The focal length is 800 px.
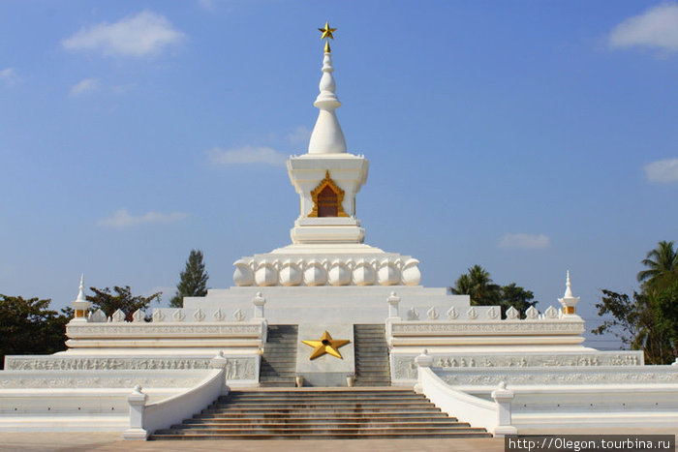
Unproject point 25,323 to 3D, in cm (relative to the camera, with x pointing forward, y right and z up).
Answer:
(4234, -1669, -521)

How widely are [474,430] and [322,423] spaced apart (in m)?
3.61

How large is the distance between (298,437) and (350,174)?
20.6 metres

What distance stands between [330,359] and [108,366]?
6.82 metres

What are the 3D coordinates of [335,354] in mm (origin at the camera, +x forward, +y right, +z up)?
(25484, -109, -4129)

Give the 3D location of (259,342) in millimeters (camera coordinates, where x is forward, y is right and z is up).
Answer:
(26312, -2644, -3846)

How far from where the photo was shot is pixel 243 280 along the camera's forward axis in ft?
108

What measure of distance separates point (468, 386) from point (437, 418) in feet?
6.67

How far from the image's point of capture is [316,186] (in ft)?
123

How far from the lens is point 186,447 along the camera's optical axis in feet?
54.5

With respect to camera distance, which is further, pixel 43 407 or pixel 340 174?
pixel 340 174

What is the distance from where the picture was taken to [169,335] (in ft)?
88.3

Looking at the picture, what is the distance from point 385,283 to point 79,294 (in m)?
11.9

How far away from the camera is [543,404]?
20.2 metres

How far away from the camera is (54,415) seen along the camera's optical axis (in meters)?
19.9

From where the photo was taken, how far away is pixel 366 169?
38.1m

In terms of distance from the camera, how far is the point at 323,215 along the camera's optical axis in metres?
37.5

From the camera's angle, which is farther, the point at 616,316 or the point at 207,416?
the point at 616,316

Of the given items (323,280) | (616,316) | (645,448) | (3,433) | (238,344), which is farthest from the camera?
(616,316)

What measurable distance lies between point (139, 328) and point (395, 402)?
420 inches

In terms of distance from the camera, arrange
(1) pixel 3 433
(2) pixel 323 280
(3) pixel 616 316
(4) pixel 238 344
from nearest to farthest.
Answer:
(1) pixel 3 433 → (4) pixel 238 344 → (2) pixel 323 280 → (3) pixel 616 316

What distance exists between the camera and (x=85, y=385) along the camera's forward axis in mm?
21156

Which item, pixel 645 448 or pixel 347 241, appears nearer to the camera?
pixel 645 448
